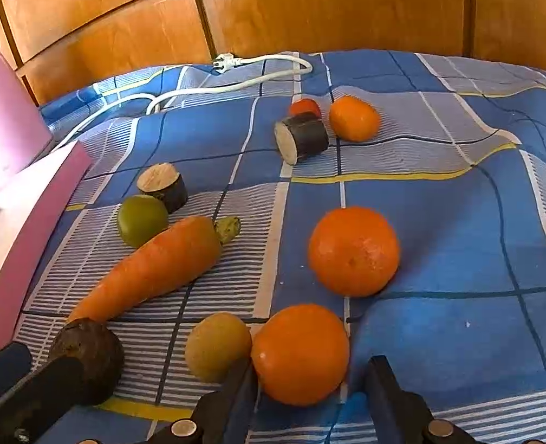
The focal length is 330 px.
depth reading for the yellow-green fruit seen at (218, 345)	0.119 m.
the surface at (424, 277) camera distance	0.140 m.
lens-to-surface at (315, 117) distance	0.230 m.
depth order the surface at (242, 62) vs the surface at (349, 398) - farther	The surface at (242, 62).
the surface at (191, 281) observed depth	0.168 m.
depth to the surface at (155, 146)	0.309 m.
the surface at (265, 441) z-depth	0.100 m.
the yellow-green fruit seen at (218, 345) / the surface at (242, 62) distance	0.434 m.
